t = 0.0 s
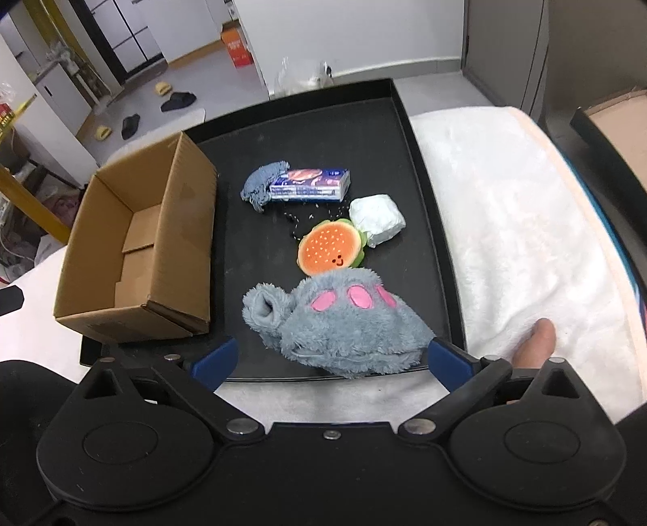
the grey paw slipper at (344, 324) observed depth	7.0 inches
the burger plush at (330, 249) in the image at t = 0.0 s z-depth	9.7 inches
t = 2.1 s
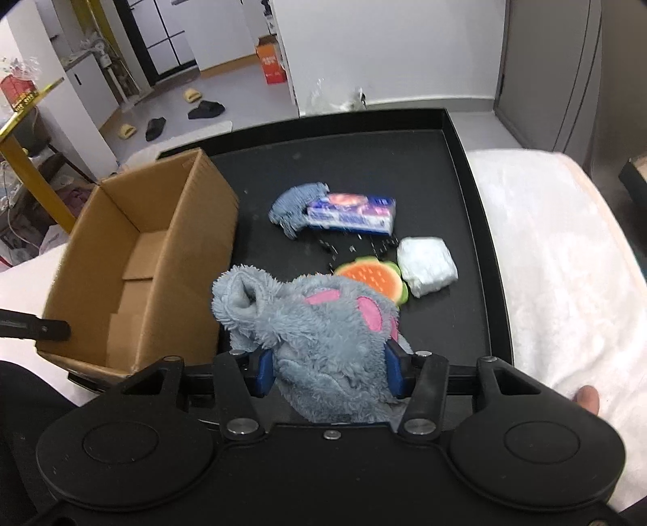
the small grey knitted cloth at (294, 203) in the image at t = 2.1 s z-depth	10.5 inches
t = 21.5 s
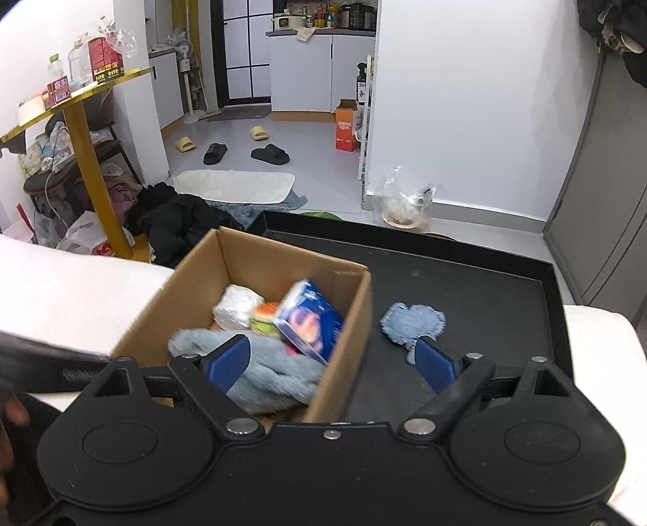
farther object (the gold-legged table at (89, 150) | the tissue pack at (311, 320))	the gold-legged table
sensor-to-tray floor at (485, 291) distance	12.6 inches
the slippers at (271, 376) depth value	7.1 inches
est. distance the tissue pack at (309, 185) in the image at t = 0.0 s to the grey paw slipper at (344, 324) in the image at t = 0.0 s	5.5 inches
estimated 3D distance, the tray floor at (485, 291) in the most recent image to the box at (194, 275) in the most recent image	12.1 inches
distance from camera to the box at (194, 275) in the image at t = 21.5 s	9.4 inches
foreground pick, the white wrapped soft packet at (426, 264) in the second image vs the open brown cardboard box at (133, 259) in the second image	the white wrapped soft packet
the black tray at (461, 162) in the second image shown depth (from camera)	10.4 inches
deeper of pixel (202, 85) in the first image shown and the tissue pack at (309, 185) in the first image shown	pixel (202, 85) in the first image shown
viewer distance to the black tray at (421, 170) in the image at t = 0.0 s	10.7 inches
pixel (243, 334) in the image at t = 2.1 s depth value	4.5 inches
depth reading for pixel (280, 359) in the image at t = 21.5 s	7.6 inches
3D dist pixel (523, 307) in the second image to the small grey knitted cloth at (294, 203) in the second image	8.5 inches
